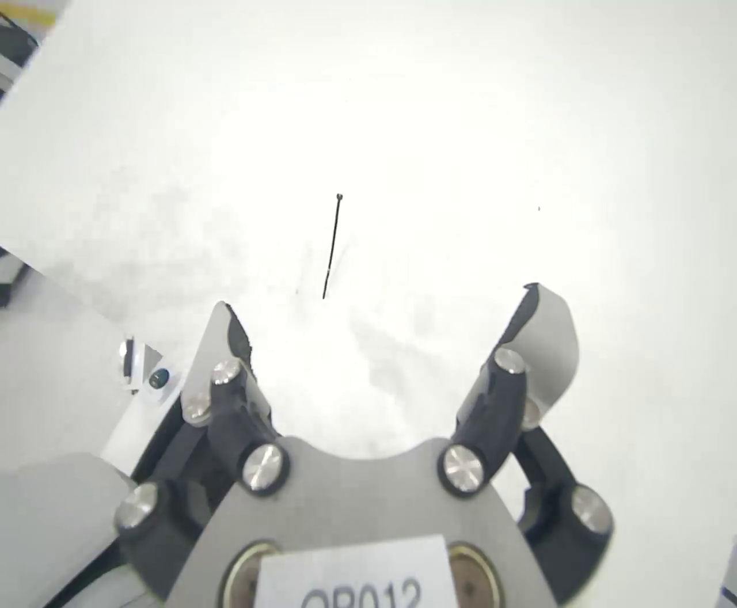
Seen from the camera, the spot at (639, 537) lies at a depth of 6.9 inches.
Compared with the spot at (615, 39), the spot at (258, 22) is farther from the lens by 3.9 inches.
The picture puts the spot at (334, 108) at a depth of 12.1 inches.
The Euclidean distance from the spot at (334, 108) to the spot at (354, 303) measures 9.3 inches.
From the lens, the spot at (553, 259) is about 8.9 inches away.
